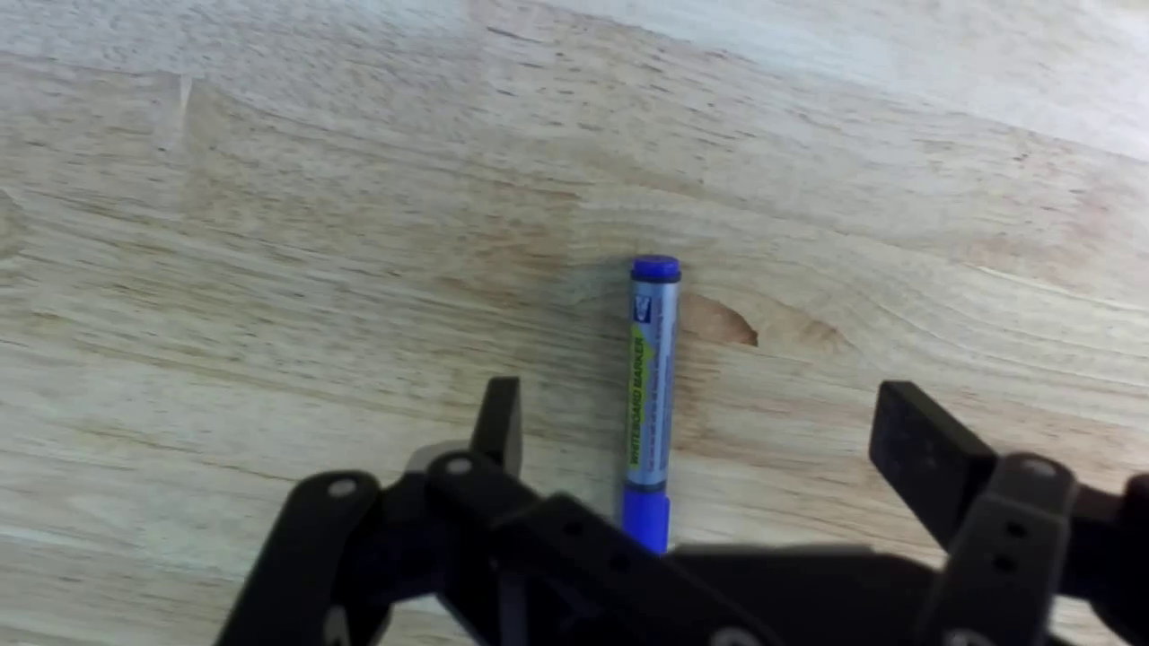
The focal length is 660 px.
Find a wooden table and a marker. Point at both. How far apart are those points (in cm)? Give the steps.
Wooden table: pixel (269, 233), depth ≈ 24.4 cm
Marker: pixel (649, 394), depth ≈ 24.9 cm
Difference across the image ≈ 15.4 cm
Depth difference = 24.9 - 24.4 = 0.5 cm
Distance = sqrt(difference across the image^2 + depth difference^2) = sqrt(15.4^2 + 0.5^2) = 15.4 cm
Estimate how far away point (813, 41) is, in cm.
23.2
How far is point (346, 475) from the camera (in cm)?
10.9
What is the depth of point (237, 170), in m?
0.24
